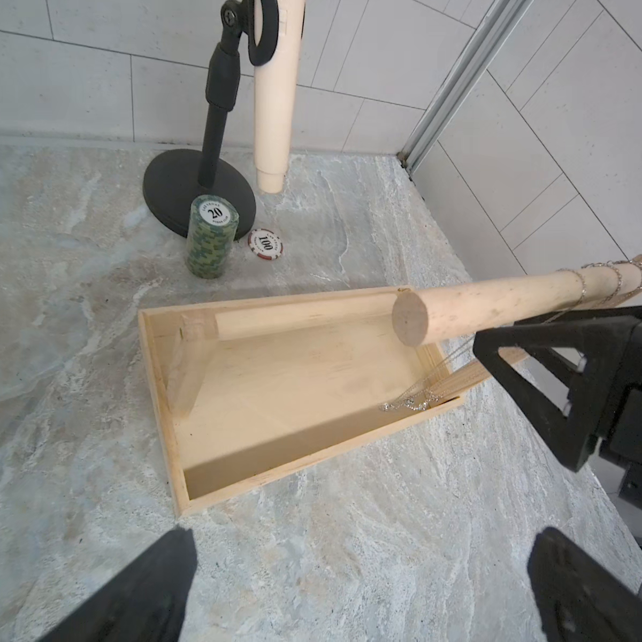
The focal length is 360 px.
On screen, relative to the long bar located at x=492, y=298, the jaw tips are lower.
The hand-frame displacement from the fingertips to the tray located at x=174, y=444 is 135 mm to the left, 94 mm down and 137 mm forward.
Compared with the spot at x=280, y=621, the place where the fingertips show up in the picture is higher.
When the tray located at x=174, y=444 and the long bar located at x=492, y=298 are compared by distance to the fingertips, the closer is the long bar.
